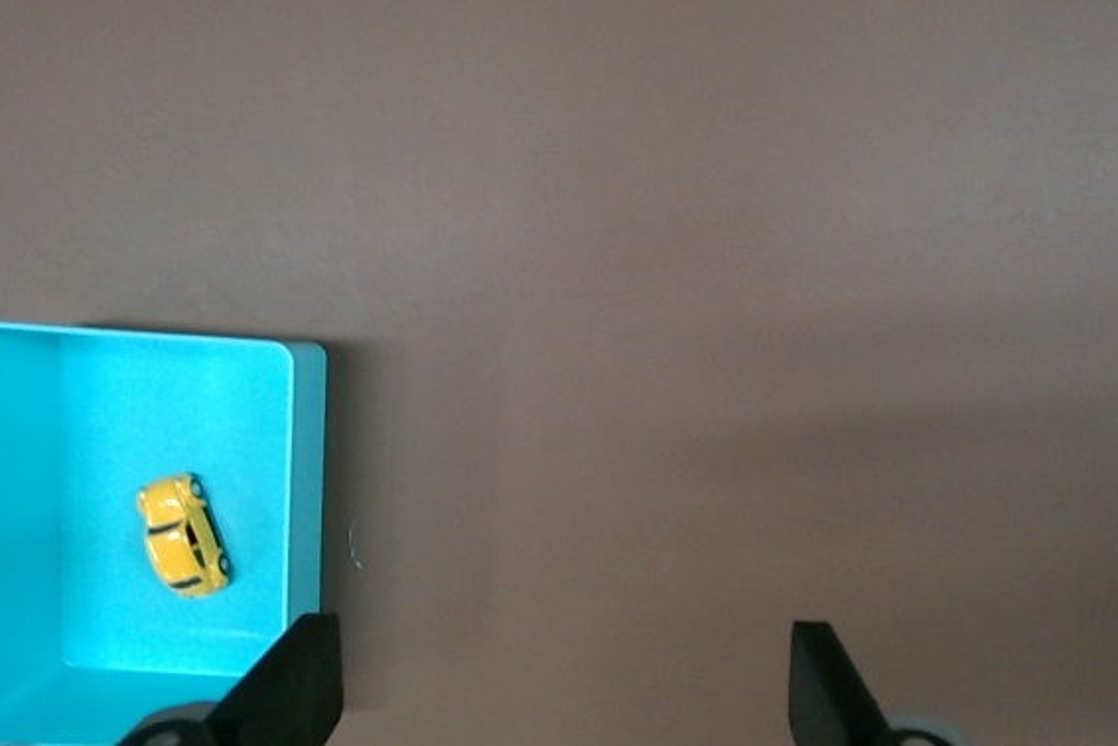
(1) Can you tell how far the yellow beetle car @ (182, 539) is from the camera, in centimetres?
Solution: Approx. 62.1 cm.
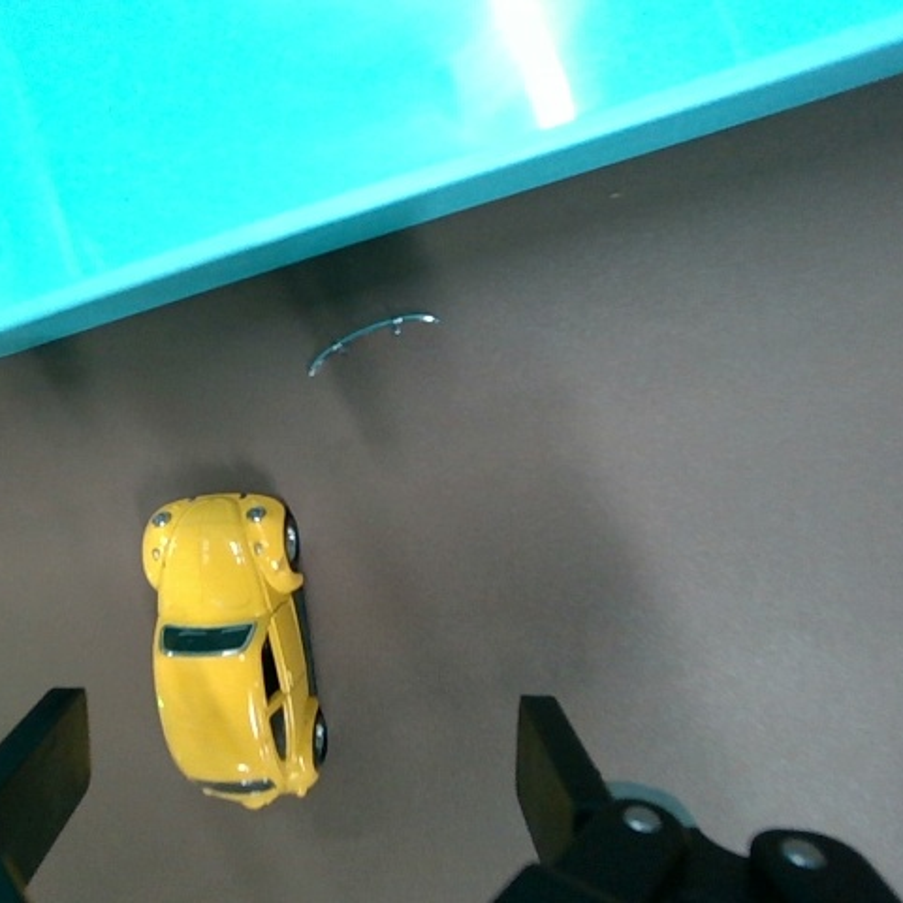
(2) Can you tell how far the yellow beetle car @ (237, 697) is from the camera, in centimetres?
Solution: Approx. 21.5 cm.
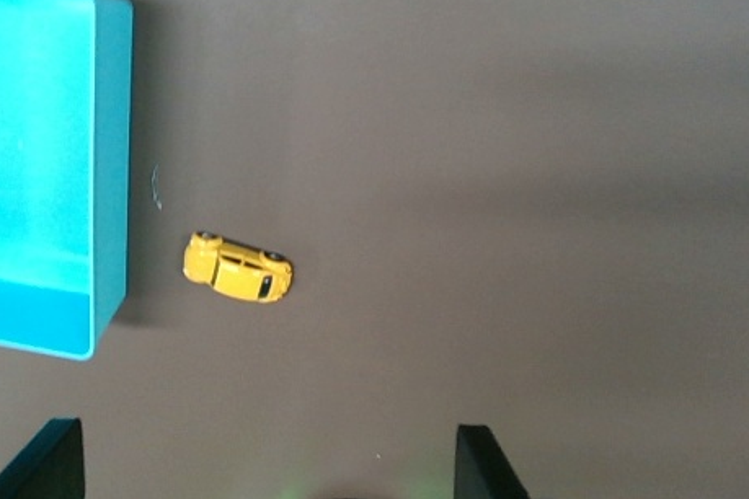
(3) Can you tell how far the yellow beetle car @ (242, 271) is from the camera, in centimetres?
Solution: Approx. 59.7 cm.
